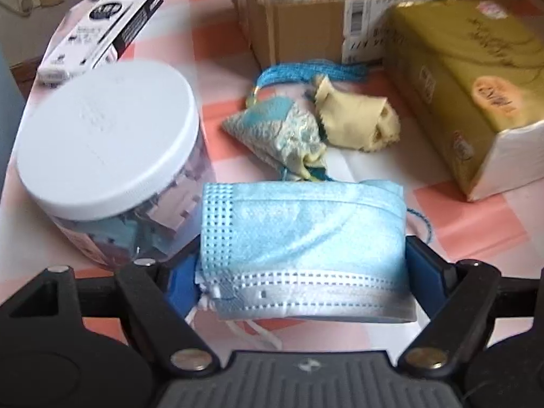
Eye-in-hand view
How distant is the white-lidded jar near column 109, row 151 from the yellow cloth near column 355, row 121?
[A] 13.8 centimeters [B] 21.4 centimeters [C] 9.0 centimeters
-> [A] 13.8 centimeters
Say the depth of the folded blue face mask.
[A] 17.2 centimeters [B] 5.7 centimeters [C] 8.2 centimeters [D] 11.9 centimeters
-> [D] 11.9 centimeters
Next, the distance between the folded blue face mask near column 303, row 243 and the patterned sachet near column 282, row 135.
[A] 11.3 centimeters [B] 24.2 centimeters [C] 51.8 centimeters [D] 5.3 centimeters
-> [A] 11.3 centimeters
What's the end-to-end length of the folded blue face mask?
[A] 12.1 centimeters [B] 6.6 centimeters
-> [B] 6.6 centimeters
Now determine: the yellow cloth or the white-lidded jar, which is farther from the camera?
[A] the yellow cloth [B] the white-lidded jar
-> [A] the yellow cloth
